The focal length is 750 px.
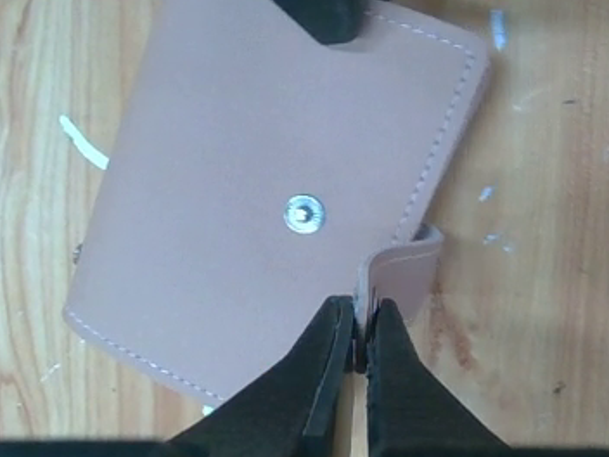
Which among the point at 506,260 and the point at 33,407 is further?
the point at 33,407

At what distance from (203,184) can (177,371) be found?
4.6cm

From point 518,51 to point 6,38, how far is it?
0.13 meters

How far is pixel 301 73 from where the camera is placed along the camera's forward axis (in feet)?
0.55

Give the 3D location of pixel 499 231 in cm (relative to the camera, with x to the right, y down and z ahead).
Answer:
(4.7, 0.1, 17.4)

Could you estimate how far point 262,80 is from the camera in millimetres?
169

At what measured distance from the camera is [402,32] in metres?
0.16

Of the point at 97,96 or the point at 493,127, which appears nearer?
the point at 493,127

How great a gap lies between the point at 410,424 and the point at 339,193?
0.09 metres

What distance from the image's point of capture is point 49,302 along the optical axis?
8.61 inches

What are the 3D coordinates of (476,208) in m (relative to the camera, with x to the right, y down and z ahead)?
(0.042, -0.005, 0.175)

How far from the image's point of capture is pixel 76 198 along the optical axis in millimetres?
209

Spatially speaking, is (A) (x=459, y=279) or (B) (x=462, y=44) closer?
(B) (x=462, y=44)

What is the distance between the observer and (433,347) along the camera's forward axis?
0.609 feet

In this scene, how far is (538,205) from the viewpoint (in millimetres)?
170

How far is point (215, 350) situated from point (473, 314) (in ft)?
0.21

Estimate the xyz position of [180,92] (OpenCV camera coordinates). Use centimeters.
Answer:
(-2.8, -3.1, 17.6)

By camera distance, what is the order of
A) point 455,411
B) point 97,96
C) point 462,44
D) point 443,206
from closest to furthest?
point 455,411
point 462,44
point 443,206
point 97,96

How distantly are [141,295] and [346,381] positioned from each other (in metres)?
0.10

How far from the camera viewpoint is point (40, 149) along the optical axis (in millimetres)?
210

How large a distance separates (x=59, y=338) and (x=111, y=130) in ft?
0.20

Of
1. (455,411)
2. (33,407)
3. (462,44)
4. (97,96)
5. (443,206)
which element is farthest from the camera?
(33,407)

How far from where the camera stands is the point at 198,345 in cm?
18.2
